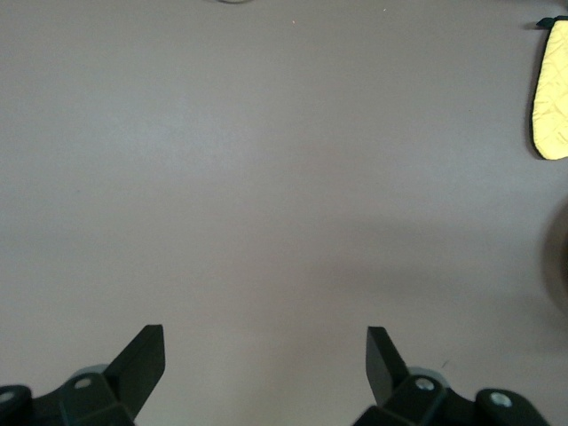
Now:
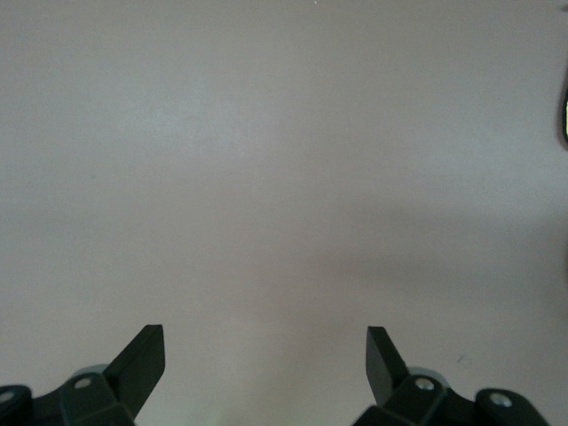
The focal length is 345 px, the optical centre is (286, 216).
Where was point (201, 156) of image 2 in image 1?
[184, 169]
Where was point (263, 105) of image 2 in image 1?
[244, 118]
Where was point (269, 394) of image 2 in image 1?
[256, 406]
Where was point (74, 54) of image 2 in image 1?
[59, 72]
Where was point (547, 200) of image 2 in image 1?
[519, 205]
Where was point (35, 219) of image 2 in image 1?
[18, 235]
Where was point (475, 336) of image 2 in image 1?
[457, 341]
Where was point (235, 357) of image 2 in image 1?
[222, 369]
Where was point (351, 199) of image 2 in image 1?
[332, 208]
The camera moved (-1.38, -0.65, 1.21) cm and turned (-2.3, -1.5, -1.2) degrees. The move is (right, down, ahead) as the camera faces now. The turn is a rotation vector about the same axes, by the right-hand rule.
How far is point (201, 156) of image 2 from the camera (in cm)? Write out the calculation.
Same point in image 1: (184, 169)
Lens distortion: small
With the camera's turn undone = (184, 169) rotated by (2.3, 1.5, 1.2) degrees = (194, 153)
Shift in x = 194 − 201 = -7 px, too small to triangulate
Estimated depth ≈ 60.4 cm
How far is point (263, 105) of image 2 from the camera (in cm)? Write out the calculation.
Same point in image 1: (244, 118)
Lens distortion: small
With the camera's turn undone = (244, 118) rotated by (2.3, 1.5, 1.2) degrees = (255, 102)
Shift in x = 255 − 263 = -8 px, too small to triangulate
Estimated depth ≈ 58.7 cm
